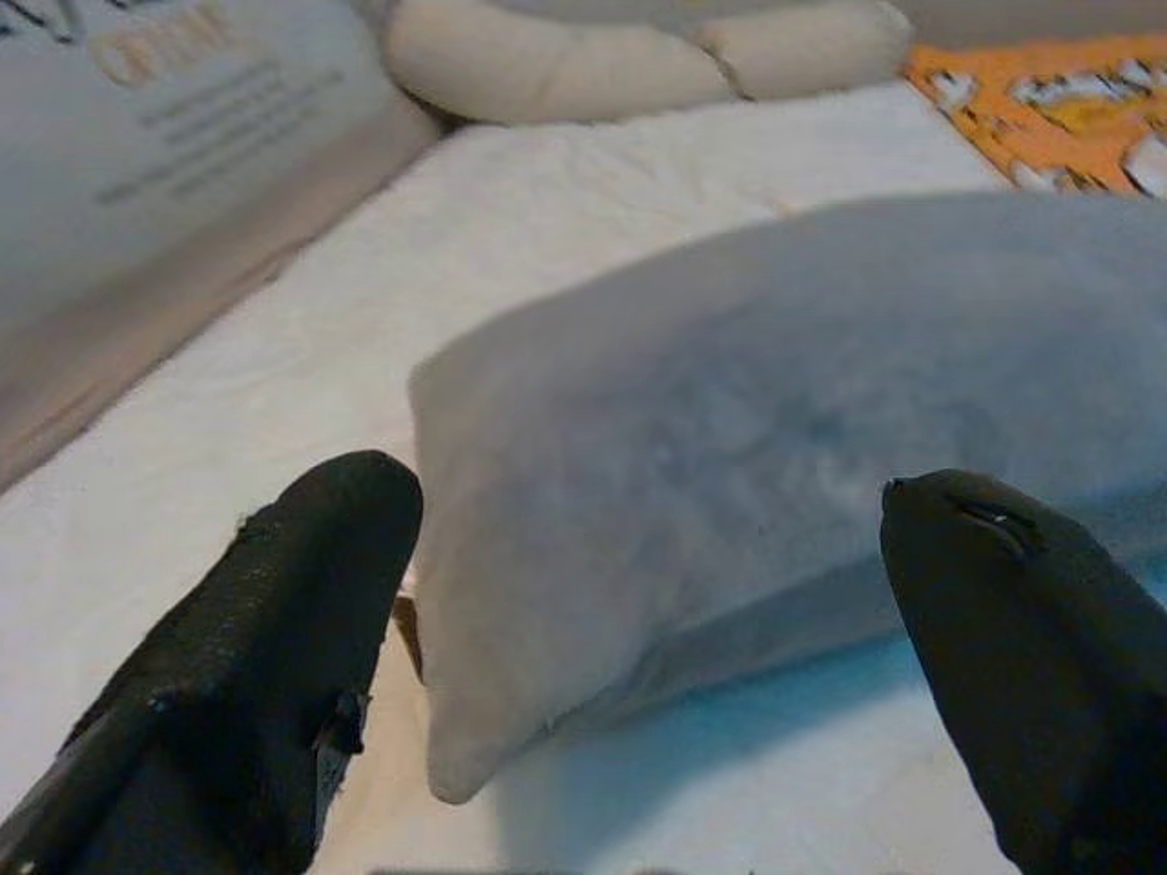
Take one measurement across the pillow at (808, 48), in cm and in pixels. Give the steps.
Physical size: about 25.4 cm
Opposite edges: (722, 63), (910, 31)
Size in the image = sqrt((910 - 722)^2 + (63 - 31)^2) = 191 px
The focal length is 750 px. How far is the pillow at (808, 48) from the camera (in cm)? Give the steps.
Depth = focal length * physical size / size in the image = 750 * 25.4 / 191 = 99.7 cm
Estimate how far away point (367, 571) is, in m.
0.09
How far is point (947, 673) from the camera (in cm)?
8.4
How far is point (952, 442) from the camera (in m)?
0.24
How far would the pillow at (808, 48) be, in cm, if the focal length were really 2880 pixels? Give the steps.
Depth = focal length * physical size / size in the image = 2880 * 25.4 / 191 = 383.0 cm
